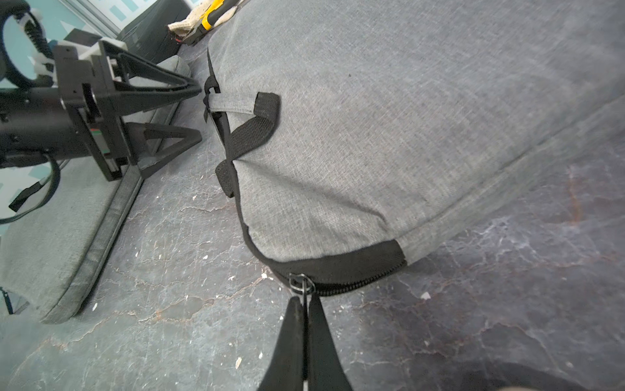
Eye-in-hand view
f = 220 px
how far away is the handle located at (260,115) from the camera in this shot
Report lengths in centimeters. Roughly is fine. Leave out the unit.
16
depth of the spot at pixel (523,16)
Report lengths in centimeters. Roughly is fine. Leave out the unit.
11
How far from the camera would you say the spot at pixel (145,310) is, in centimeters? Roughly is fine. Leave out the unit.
22
